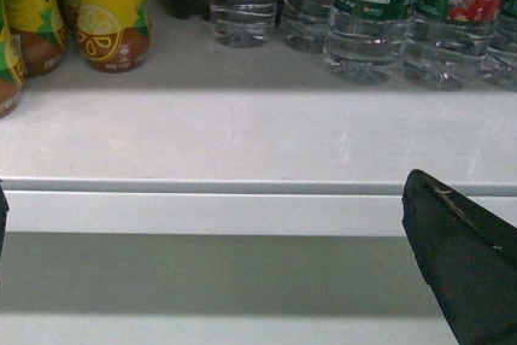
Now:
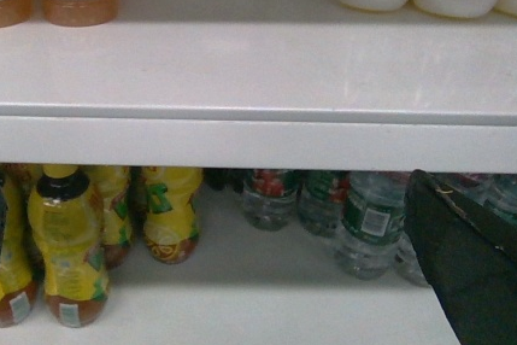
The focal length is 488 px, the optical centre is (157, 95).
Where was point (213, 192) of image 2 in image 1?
[176, 20]
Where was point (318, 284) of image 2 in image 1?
[305, 89]
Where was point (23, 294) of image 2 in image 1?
out of view
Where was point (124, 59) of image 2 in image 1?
out of view
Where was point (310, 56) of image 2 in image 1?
out of view
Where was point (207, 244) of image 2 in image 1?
[163, 58]
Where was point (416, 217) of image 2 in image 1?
on the gripper
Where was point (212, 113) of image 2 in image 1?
out of view
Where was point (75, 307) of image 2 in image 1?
out of view
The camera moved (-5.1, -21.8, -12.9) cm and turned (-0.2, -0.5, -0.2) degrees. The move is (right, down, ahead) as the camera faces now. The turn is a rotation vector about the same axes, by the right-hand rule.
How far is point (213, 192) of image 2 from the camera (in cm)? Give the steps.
Match in image 1: (176, 20)
Lens distortion: small
With the camera's turn undone = (176, 20) rotated by (0.2, 0.5, 0.2) degrees = (181, 18)
Parallax in y = 18 - 192 = -174 px
Pixels from centre = 18 - 95 = -77 px
Depth = (focal length * move down - pixels from centre * move ahead) / parallax = (488 * (-21.8) - (-77) * (-12.9)) / (-174) = (-10638.4 - 993.3) / (-174) = -11631.7 / (-174) = 66.8 cm
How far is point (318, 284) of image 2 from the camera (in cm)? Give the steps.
Match in image 1: (305, 89)
Lens distortion: small
With the camera's turn undone = (305, 89) rotated by (0.2, 0.5, 0.2) degrees = (310, 88)
Parallax in y = 88 - 284 = -196 px
Pixels from centre = 88 - 95 = -7 px
Depth = (focal length * move down - pixels from centre * move ahead) / parallax = (488 * (-21.8) - (-7) * (-12.9)) / (-196) = (-10638.4 - 90.3) / (-196) = -10728.7 / (-196) = 54.7 cm
